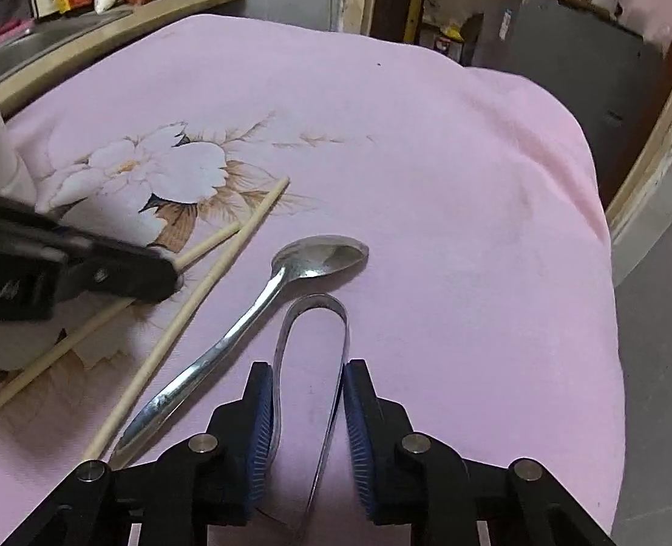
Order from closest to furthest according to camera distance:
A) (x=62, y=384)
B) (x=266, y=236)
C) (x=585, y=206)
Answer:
(x=62, y=384) < (x=266, y=236) < (x=585, y=206)

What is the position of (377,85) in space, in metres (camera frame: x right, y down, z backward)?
(0.036, -0.148, -0.270)

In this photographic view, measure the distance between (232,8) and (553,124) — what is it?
0.67 metres

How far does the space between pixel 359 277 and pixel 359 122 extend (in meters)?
0.13

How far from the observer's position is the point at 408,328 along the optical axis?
14.1 centimetres

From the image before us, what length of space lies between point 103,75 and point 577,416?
0.43 meters

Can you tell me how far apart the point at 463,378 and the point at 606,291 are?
115 millimetres

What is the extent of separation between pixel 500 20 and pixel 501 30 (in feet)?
0.16

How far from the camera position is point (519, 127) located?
9.72 inches

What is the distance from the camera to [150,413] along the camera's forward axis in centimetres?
10.9

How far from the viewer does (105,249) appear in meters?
0.11

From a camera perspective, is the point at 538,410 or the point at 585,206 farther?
the point at 585,206

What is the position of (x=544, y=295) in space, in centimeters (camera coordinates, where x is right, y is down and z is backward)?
(10.0, 1.0, -15.8)

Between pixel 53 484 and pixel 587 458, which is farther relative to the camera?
pixel 587 458

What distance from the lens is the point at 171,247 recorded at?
15.5 cm

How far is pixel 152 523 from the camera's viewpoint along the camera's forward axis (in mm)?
51

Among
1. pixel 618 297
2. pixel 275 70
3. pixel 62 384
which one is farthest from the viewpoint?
pixel 618 297

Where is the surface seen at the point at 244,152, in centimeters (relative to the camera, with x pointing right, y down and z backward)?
(-5.1, -6.9, -20.1)

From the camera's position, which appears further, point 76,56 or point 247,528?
point 76,56

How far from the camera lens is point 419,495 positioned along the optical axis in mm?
66

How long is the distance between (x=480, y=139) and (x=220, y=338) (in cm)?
21.5

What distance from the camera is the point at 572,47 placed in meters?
0.73

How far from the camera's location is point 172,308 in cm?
13.7
